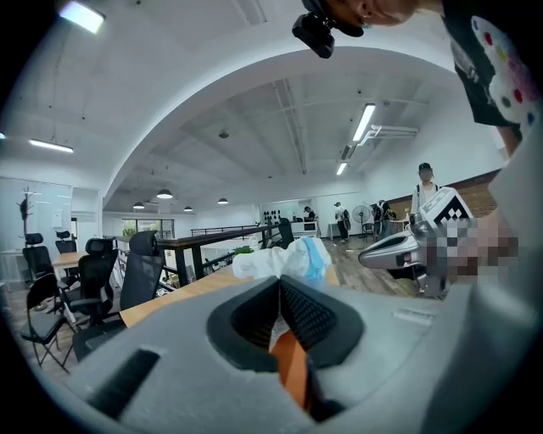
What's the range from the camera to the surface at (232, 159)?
14.2 ft
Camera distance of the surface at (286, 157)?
15.1 ft
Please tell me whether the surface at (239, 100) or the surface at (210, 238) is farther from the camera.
the surface at (239, 100)
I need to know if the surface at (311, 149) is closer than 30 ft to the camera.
yes
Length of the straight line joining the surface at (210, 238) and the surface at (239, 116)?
9.5 ft
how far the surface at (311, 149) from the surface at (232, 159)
9.3 ft
